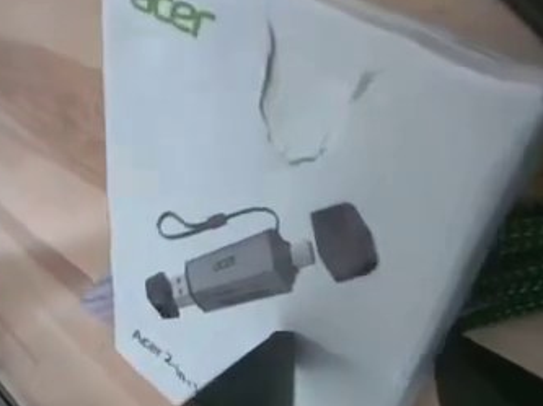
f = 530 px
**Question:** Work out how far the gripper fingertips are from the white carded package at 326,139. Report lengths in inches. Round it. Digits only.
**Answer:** 2

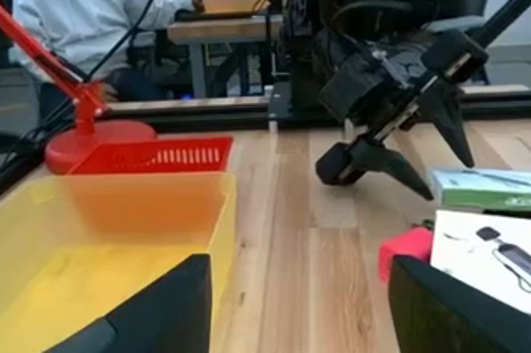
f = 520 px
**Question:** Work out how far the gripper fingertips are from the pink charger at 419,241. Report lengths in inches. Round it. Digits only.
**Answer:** 11

